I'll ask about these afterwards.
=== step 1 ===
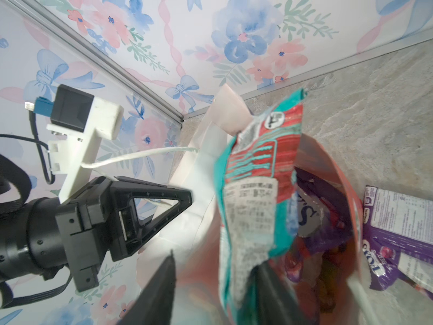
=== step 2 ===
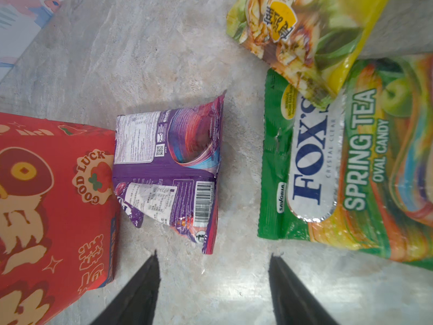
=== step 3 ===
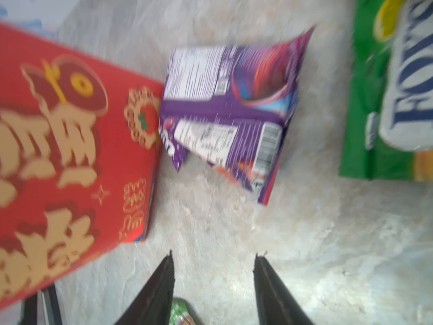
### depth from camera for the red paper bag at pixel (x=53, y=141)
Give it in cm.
11.7

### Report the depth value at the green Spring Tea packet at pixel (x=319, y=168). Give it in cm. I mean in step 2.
12.7

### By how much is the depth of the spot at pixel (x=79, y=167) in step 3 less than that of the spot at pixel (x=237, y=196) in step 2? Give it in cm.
5.1

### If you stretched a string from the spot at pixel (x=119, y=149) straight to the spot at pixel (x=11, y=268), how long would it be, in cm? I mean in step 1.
49.5

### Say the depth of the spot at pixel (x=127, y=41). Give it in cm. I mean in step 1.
49.5

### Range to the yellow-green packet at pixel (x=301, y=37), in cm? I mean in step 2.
11.9

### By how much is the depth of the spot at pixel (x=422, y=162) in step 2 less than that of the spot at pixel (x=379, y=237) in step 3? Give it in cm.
3.1

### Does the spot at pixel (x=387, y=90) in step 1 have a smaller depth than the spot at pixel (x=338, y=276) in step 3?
no

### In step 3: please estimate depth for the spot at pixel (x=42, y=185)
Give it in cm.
11.3

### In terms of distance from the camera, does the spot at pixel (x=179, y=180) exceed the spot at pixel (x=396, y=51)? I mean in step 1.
no

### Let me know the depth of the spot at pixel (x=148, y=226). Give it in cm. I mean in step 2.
23.5

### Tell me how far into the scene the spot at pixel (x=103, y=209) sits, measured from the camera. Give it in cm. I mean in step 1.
14.0

